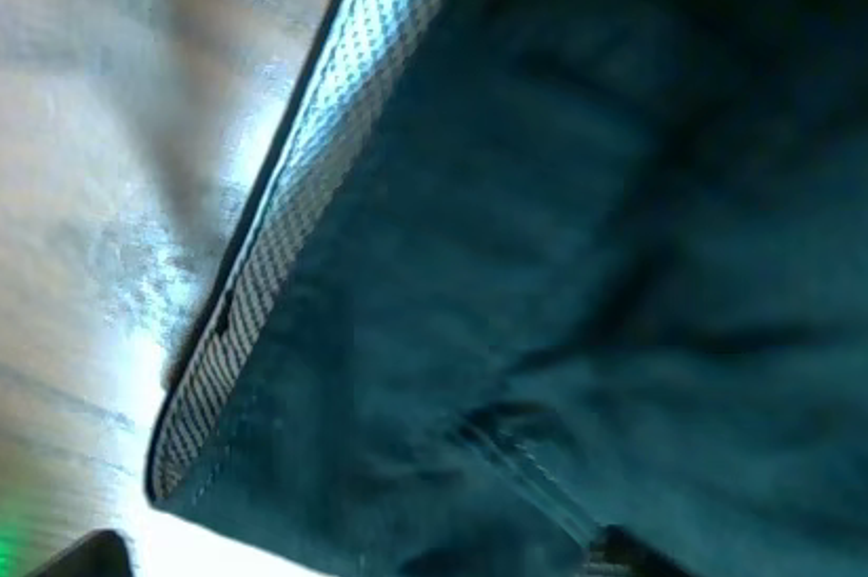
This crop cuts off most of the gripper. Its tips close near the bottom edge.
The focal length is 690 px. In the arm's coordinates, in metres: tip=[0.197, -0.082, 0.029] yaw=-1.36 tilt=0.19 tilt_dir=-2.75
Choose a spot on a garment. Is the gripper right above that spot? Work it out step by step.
Garment: at (645, 319)
Where the gripper would land: (347, 383)
Error right in the picture: about 0.052 m
Error up in the picture: about 0.013 m
Picture right, in the arm's axes = (cos(yaw), sin(yaw)) = (cos(-1.36), sin(-1.36)) = (0.209, -0.978)
Picture up, in the arm's axes = (-sin(yaw), cos(yaw)) = (0.978, 0.209)
Move = error right * picture right + error up * picture up = 0.052 * (0.209, -0.978) + 0.013 * (0.978, 0.209) = (0.024, -0.048) m
Goal = tip + move = (0.197, -0.082) + (0.024, -0.048) = (0.221, -0.130) m
Length of the move = sqrt(0.024^2 + (-0.048)^2) = 0.054 m
Lined up (within 0.02 m)? 0.054 >= 0.02, so no
